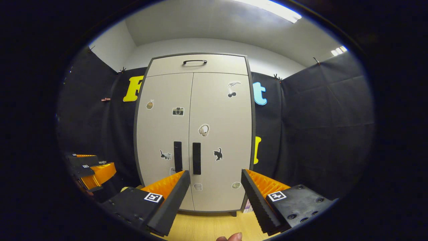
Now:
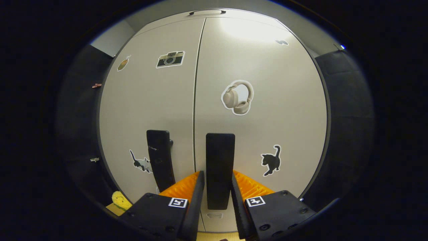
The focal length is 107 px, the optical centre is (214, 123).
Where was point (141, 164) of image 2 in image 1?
[165, 155]
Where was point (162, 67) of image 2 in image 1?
[175, 115]
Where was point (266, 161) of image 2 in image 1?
[215, 153]
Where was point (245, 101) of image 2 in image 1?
[206, 131]
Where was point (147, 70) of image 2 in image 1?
[167, 115]
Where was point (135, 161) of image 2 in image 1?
[162, 154]
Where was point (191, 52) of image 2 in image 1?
[186, 108]
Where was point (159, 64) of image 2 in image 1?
[173, 113]
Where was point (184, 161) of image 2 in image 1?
[185, 152]
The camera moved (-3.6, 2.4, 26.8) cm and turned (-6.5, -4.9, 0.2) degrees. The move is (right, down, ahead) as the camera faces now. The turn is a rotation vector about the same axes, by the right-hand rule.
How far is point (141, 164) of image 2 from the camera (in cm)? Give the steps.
Match in image 1: (165, 155)
Lens distortion: too large to triangulate
Depth by eye ≈ 14.0 cm
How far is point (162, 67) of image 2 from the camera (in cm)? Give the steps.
Match in image 1: (175, 115)
Lens distortion: too large to triangulate
Depth by eye ≈ 13.6 cm
